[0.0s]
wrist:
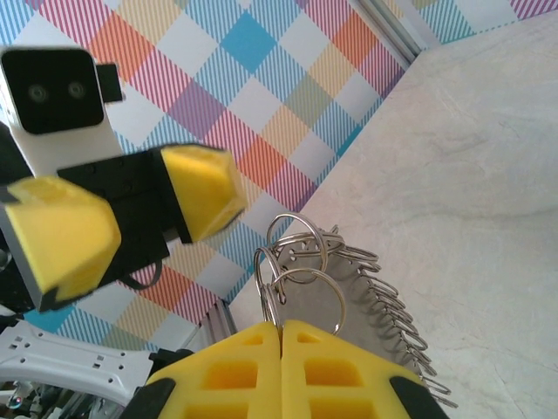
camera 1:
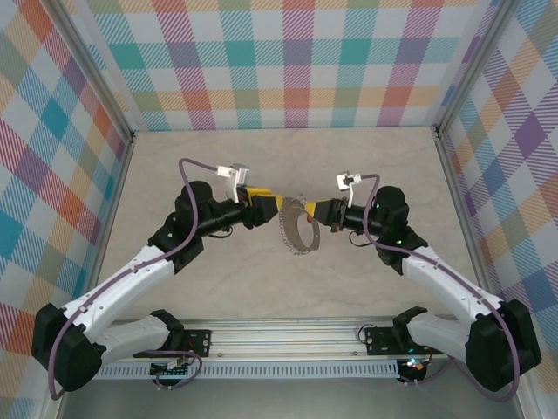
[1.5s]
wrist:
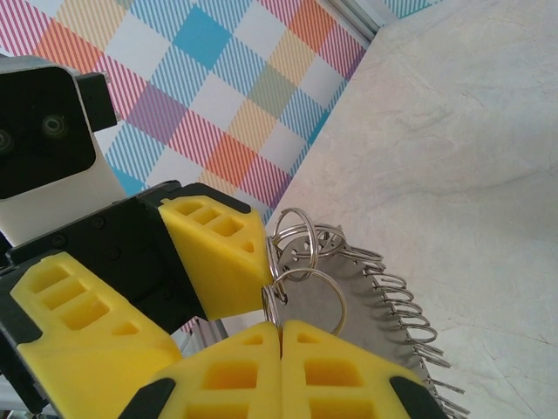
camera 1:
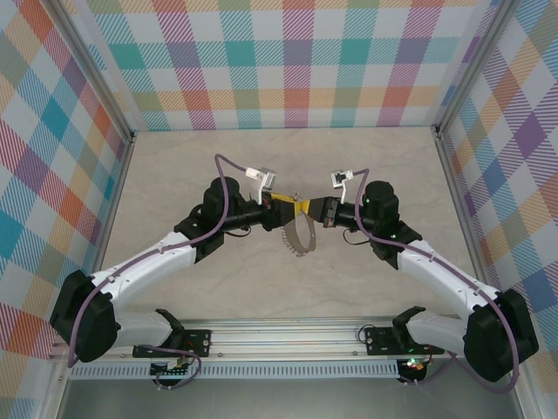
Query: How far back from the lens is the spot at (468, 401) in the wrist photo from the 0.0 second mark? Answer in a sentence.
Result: From the lens, the spot at (468, 401) in the wrist photo from the 0.0 second mark is about 11.3 inches away.
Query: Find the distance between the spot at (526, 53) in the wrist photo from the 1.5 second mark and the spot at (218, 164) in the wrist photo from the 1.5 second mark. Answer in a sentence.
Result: From the spot at (526, 53) in the wrist photo from the 1.5 second mark to the spot at (218, 164) in the wrist photo from the 1.5 second mark it is 21.2 inches.
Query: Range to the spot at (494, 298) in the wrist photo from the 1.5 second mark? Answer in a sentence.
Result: The camera sees the spot at (494, 298) in the wrist photo from the 1.5 second mark at a depth of 11.5 inches.
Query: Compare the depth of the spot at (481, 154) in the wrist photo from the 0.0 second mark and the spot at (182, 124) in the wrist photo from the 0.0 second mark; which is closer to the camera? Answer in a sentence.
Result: Between the spot at (481, 154) in the wrist photo from the 0.0 second mark and the spot at (182, 124) in the wrist photo from the 0.0 second mark, the one that comes first in depth is the spot at (481, 154) in the wrist photo from the 0.0 second mark.
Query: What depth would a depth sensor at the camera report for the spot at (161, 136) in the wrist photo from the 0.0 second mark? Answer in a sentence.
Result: The depth of the spot at (161, 136) in the wrist photo from the 0.0 second mark is 27.0 inches.
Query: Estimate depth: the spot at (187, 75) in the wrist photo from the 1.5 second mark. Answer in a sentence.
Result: The spot at (187, 75) in the wrist photo from the 1.5 second mark sits 26.5 inches from the camera.
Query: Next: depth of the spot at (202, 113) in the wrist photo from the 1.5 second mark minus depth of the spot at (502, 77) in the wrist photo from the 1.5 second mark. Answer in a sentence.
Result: Subtracting the depth of the spot at (502, 77) in the wrist photo from the 1.5 second mark from that of the spot at (202, 113) in the wrist photo from the 1.5 second mark gives 11.7 inches.
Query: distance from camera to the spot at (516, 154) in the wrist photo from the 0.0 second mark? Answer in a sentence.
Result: The depth of the spot at (516, 154) in the wrist photo from the 0.0 second mark is 15.7 inches.
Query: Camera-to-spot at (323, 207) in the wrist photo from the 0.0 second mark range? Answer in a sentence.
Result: Relative to the camera, the spot at (323, 207) in the wrist photo from the 0.0 second mark sits at a depth of 26.7 inches.
